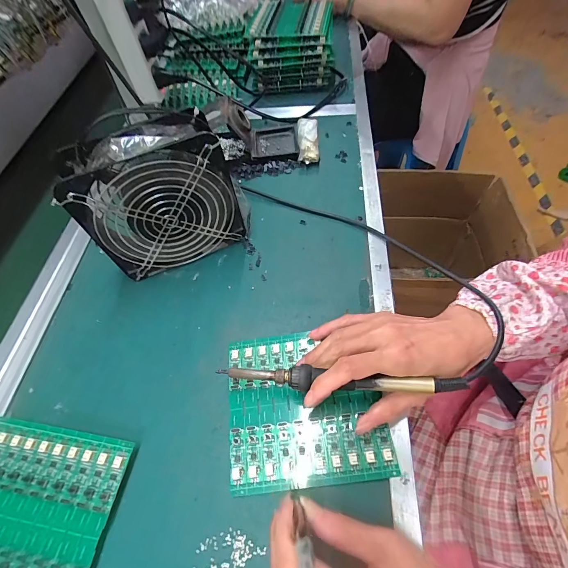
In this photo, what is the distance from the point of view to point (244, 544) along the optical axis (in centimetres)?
24.8

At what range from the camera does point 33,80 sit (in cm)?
53.7

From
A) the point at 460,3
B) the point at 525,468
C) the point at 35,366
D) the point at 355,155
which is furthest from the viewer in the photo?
the point at 460,3

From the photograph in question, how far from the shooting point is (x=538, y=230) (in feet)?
4.32

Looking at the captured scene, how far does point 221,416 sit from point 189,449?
38mm

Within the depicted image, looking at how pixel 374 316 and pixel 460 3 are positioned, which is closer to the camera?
pixel 374 316

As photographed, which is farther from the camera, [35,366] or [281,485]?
[35,366]

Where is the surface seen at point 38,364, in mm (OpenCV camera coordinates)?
(-268, 88, 351)

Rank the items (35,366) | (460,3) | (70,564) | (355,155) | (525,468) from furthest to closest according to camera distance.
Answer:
(460,3), (355,155), (35,366), (525,468), (70,564)

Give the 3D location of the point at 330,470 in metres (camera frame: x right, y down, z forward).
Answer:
(0.039, 0.154, 0.266)

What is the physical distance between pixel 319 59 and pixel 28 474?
25.05 inches

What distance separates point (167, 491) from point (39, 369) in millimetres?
200

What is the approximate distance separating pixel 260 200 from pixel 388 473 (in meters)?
0.34

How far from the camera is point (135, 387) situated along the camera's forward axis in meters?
0.32

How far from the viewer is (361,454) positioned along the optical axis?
270 millimetres

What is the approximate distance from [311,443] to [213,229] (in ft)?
0.80

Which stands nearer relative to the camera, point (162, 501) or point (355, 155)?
point (162, 501)

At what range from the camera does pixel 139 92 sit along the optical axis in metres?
0.51

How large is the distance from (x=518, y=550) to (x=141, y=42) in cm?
73.9

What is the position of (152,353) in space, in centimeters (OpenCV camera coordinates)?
(-13.9, 7.3, 33.8)

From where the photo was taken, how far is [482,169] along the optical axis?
1.56 metres

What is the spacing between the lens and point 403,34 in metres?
0.69

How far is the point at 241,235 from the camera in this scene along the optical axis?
0.40m
